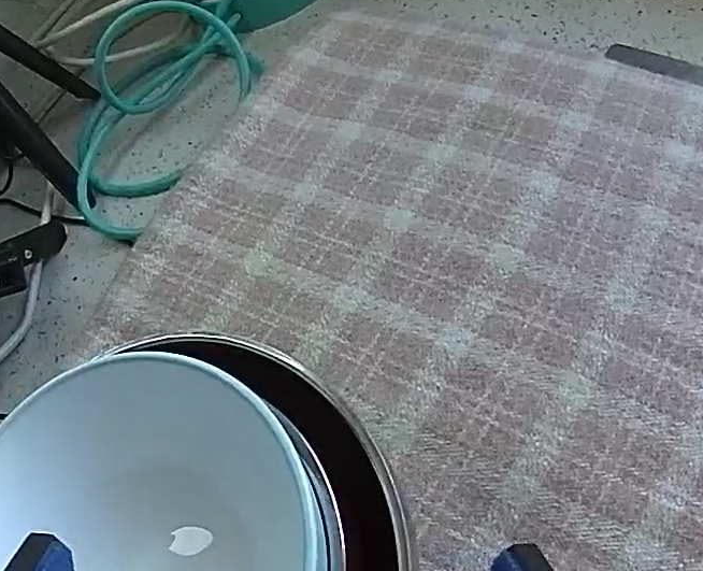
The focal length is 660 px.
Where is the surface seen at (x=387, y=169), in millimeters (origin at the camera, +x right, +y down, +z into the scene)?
(16, -52, 293)

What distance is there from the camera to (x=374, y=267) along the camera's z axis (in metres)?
0.269

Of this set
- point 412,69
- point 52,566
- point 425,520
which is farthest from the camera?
point 412,69

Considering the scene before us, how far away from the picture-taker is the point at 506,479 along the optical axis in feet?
0.689

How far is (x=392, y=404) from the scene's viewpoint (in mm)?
236

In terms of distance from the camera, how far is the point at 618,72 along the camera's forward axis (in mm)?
288

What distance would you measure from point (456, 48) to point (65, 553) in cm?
29.8

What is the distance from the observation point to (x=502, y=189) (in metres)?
0.269

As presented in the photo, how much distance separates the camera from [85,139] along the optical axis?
428mm

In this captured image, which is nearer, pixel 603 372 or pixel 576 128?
pixel 603 372

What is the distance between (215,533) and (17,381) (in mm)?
238

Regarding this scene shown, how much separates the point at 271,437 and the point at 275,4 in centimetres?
36.3

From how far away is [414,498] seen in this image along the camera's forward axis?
218mm

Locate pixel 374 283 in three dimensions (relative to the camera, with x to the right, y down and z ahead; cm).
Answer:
(0.9, -0.1, 26.5)

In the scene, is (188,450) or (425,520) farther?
(425,520)

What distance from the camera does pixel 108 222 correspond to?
1.206ft

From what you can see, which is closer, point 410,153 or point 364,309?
point 364,309

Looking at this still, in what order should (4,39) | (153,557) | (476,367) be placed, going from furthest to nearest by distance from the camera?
(4,39), (476,367), (153,557)

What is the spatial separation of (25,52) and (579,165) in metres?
0.346

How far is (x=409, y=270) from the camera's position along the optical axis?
26.3 centimetres

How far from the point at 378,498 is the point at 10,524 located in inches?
4.15

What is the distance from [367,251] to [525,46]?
0.141 meters

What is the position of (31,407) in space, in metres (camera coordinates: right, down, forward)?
(-0.090, 0.033, 0.169)
